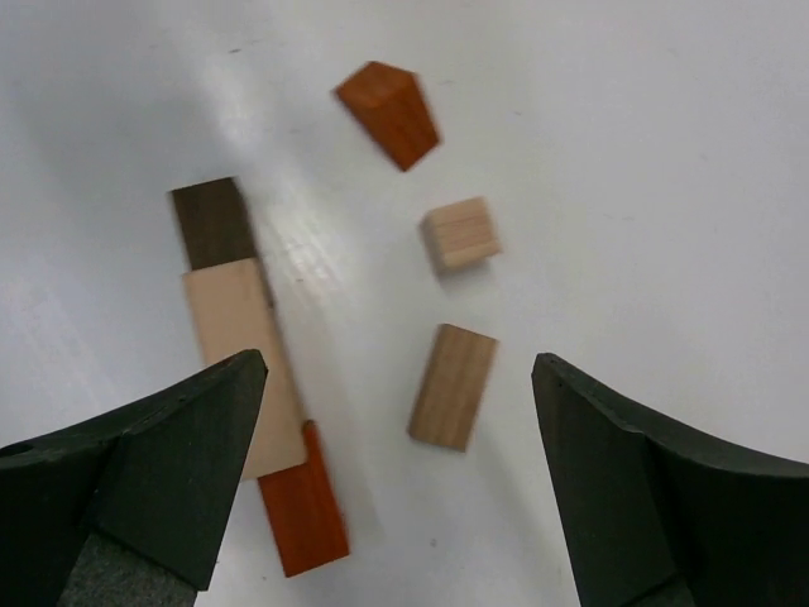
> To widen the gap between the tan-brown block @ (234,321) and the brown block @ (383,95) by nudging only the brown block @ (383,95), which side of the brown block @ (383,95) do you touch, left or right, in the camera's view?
left
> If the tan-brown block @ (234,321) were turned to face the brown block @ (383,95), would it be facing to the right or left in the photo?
right
